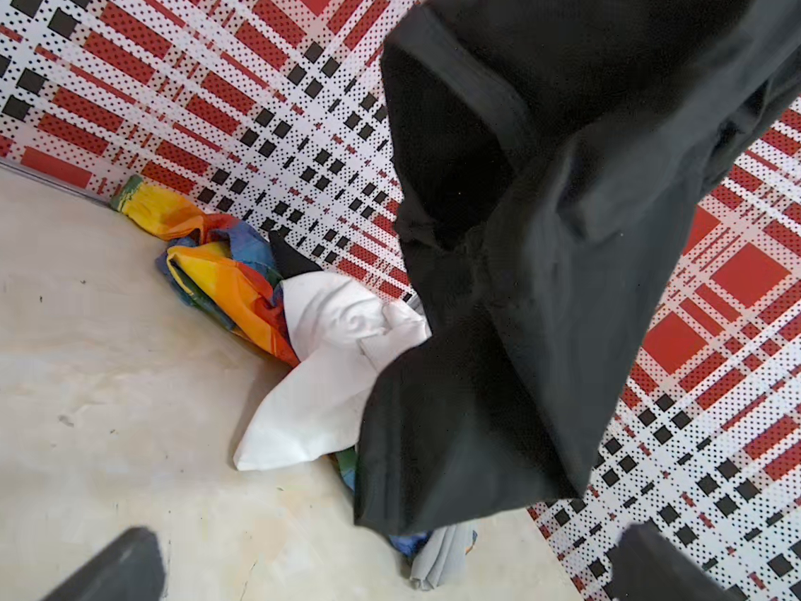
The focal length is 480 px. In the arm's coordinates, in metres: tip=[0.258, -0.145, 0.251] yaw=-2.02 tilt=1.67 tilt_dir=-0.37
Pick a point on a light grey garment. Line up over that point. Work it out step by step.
Light grey garment: pixel (441, 559)
Where the gripper would land: below the image
Error right in the image: about 0.236 m
Error up in the image: about 0.279 m
Image right, in the arm's axes = (cos(yaw), sin(yaw)) = (cos(-2.02), sin(-2.02)) = (-0.434, -0.901)
Image up, in the arm's axes = (-sin(yaw), cos(yaw)) = (0.901, -0.434)
Move = error right * image right + error up * image up = 0.236 * (-0.434, -0.901) + 0.279 * (0.901, -0.434) = (0.149, -0.334) m
Target = tip + move = (0.258, -0.145) + (0.149, -0.334) = (0.407, -0.479) m
Length of the move = sqrt(0.149^2 + (-0.334)^2) = 0.366 m
Lined up before moving (within 0.02 m)? 0.366 >= 0.02, so no
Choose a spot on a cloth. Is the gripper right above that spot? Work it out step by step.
Cloth: pixel (215, 264)
Where the gripper would land: below the image
Error right in the image: about -0.092 m
Error up in the image: about 0.403 m
Image right, in the arm's axes = (cos(yaw), sin(yaw)) = (cos(-2.02), sin(-2.02)) = (-0.434, -0.901)
Image up, in the arm's axes = (-sin(yaw), cos(yaw)) = (0.901, -0.434)
Move = error right * image right + error up * image up = -0.092 * (-0.434, -0.901) + 0.403 * (0.901, -0.434) = (0.403, -0.092) m
Target = tip + move = (0.258, -0.145) + (0.403, -0.092) = (0.661, -0.237) m
Length of the move = sqrt(0.403^2 + (-0.092)^2) = 0.413 m
Lined up (within 0.02 m)? 0.413 >= 0.02, so no
